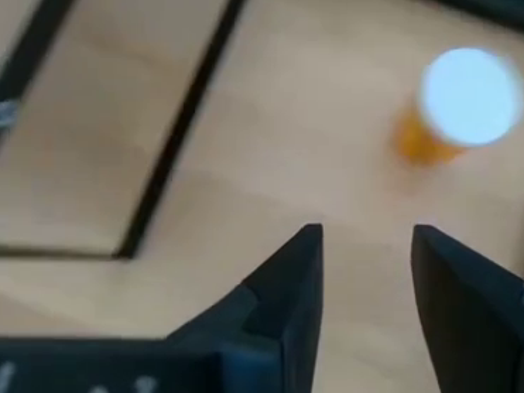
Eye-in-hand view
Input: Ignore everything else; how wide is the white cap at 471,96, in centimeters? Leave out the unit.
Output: 4.7
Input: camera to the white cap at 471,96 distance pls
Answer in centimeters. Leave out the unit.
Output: 20.4
